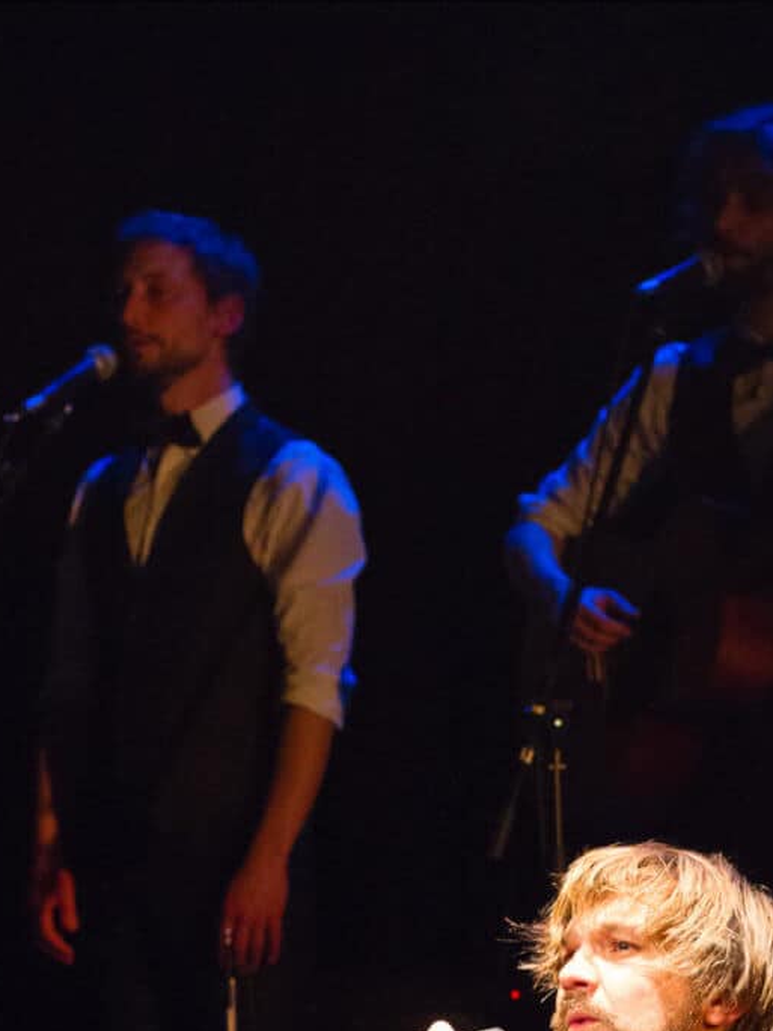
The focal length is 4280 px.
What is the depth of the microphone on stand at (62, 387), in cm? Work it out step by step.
Opposite edges: (20, 421), (112, 347)
Actual size ≈ 28.7 cm
Size in the image = √((112 - 20)² + (421 - 347)²) = 118 px
Distance = focal length × actual size / size in the image = 4280 × 28.7 / 118 = 1041.0 cm
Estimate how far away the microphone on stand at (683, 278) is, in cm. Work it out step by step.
Opposite edges: (635, 289), (721, 271)
Actual size ≈ 19.9 cm
Size in the image = √((721 - 635)² + (289 - 271)²) = 88 px
Distance = focal length × actual size / size in the image = 4280 × 19.9 / 88 = 967.9 cm
